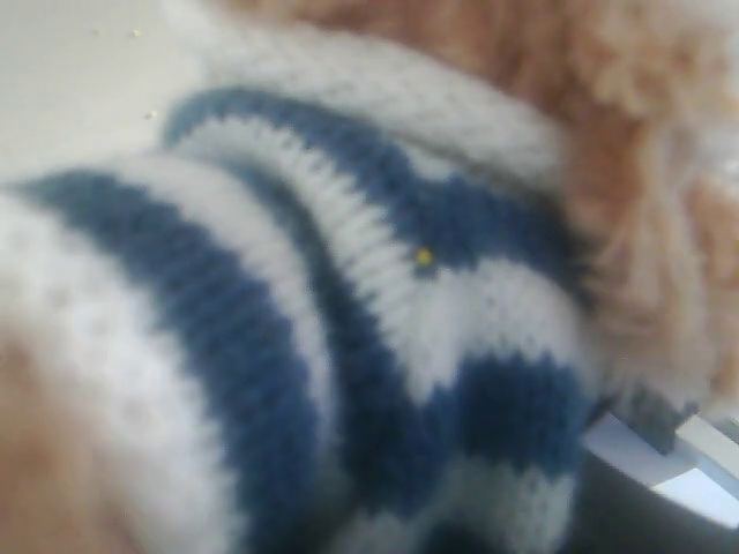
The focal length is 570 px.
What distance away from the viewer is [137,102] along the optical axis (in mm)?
185

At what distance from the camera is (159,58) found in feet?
0.586

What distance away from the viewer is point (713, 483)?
10.75 inches

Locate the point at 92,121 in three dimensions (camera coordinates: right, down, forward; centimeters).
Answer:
(-8.9, -4.2, 18.6)

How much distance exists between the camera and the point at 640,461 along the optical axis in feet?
0.961

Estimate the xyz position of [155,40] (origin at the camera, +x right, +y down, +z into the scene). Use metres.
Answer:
(-0.065, -0.065, 0.176)

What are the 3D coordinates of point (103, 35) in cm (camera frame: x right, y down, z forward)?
(-7.9, -6.5, 17.2)

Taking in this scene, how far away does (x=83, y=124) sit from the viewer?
0.186 meters

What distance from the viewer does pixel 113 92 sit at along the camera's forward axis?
0.597 feet

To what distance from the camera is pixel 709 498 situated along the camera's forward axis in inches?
10.69

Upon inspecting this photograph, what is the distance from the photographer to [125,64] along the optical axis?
0.583ft

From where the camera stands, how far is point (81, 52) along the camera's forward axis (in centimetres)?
17.5
